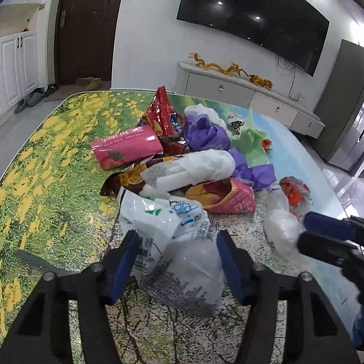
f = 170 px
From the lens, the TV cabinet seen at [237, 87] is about 121.3 cm away.
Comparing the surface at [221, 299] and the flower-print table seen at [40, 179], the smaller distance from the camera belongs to the surface at [221, 299].
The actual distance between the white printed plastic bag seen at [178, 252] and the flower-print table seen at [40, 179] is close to 17.3 cm.
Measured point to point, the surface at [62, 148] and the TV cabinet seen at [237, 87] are 140.5 cm apart.
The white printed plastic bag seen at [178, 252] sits 9.6 cm from the camera.
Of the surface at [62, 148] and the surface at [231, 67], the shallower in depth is the surface at [62, 148].
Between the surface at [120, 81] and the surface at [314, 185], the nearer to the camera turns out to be the surface at [314, 185].
